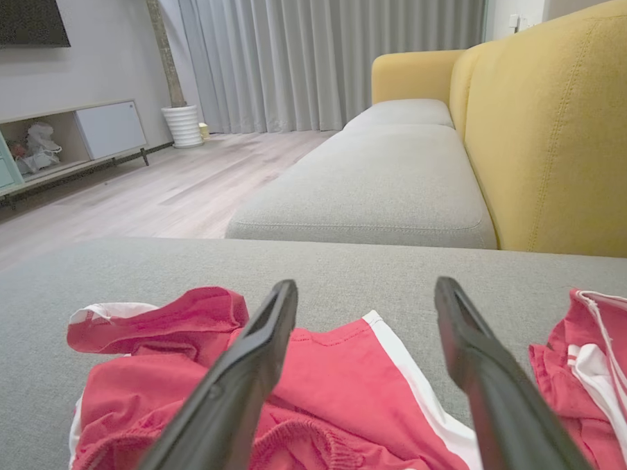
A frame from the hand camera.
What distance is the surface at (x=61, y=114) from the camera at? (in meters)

2.414 m.

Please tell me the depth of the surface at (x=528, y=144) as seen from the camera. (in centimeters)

51.3 cm.

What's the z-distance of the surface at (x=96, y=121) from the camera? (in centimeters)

253.5 cm.

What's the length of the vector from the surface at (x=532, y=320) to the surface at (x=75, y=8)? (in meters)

3.574 m.

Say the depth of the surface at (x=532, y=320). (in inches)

11.3 in.

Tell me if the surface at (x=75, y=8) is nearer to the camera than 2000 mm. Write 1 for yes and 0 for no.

0

